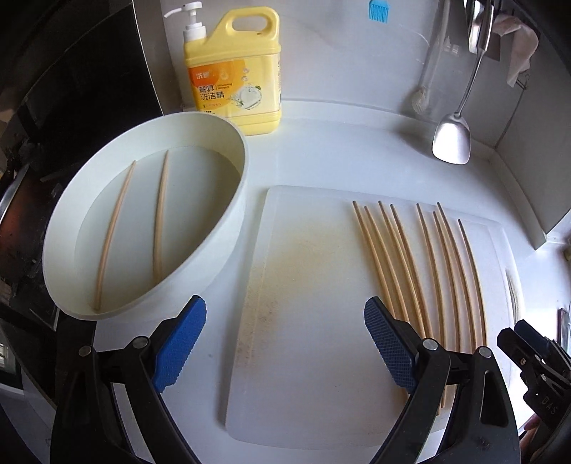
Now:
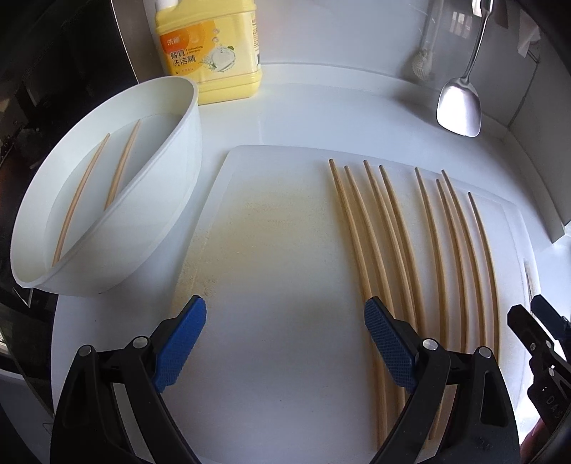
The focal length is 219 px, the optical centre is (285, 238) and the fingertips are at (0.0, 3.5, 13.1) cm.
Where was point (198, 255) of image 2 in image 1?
[259, 283]
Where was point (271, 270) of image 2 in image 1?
[318, 292]
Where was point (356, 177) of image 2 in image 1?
[374, 215]
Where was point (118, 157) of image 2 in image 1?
[154, 187]
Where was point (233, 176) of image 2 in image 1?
[276, 215]
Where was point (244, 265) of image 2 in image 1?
[298, 290]
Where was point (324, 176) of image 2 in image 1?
[350, 215]
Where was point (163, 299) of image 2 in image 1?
[229, 321]
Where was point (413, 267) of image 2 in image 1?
[420, 287]
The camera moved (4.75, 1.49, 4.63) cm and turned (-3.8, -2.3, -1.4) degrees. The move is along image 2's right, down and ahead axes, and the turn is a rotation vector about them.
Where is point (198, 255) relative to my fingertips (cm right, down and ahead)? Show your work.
Match in image 1: (259, 283)
Lens distortion: small
Without the rotation = (259, 283) rotated by (3.8, 2.3, 1.4) degrees = (267, 267)
Disparity in x = 267 - 198 = 69 px
Pixels from centre = 267 - 285 = -18 px
Depth = (focal length * move right - pixels from centre * move ahead) / disparity = (219 * 4.75 - (-18) * 4.63) / 69 = (1040.25 - (-83.34)) / 69 = 1123.59 / 69 = 16.3 cm
Right of the camera: about -6.9 cm
Down from the camera: about 1.3 cm
Offset = (right, down, depth) - fingertips = (-6.9, 1.3, 16.3) - (0.0, 3.5, 13.1) = (-6.9, -2.2, 3.2) cm
Would closing now pinch that exact spot? no
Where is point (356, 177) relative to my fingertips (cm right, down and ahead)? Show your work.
Match in image 1: (374, 215)
Lens distortion: too large to triangulate
Estimated depth: about 18.3 cm
Right of the camera: about 6.3 cm
Down from the camera: about -5.5 cm
Offset = (right, down, depth) - fingertips = (6.3, -5.5, 18.3) - (0.0, 3.5, 13.1) = (6.3, -9.0, 5.2) cm
Would closing now pinch that exact spot? no
